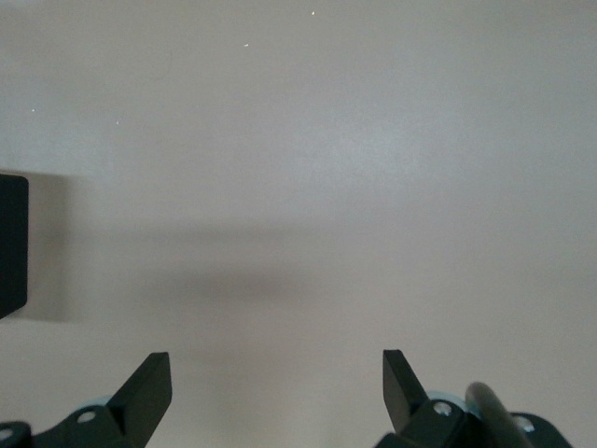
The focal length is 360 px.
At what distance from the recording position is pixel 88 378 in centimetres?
62.9

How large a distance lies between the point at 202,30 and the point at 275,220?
0.321m

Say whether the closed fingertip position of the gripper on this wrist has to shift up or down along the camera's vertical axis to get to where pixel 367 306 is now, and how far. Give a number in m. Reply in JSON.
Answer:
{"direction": "down", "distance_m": 0.076}

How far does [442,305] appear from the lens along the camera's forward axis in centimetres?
60.3

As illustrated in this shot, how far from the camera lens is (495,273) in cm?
59.5

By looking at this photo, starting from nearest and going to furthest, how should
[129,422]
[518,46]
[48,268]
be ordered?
[129,422] < [518,46] < [48,268]

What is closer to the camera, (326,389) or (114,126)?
(114,126)

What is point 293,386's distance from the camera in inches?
24.56

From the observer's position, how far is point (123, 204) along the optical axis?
595 millimetres

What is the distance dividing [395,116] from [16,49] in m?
0.615

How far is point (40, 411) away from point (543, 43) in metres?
1.042

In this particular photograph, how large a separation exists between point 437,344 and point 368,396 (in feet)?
0.483

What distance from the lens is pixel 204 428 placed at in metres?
0.636

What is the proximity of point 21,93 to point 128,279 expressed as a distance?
345mm

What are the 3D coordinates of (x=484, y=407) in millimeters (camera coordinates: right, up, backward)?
(66, -65, -128)

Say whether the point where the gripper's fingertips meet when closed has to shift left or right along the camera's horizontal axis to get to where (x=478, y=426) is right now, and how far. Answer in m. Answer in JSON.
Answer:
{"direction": "right", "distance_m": 0.062}

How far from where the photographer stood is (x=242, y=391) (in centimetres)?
62.7

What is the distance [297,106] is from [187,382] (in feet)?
1.651

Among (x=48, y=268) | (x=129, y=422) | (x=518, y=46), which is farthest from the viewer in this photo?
(x=48, y=268)

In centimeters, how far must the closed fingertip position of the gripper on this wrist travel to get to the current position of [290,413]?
53.8

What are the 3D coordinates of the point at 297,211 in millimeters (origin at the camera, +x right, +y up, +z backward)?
(-6, 23, -591)

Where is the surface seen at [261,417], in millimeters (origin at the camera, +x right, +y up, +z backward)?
(-69, -338, -632)

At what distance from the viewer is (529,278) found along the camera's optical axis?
0.594m

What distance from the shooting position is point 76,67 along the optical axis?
574mm

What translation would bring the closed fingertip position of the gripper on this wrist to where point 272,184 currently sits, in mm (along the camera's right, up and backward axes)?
(-35, 126, -423)

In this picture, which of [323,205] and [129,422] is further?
[323,205]
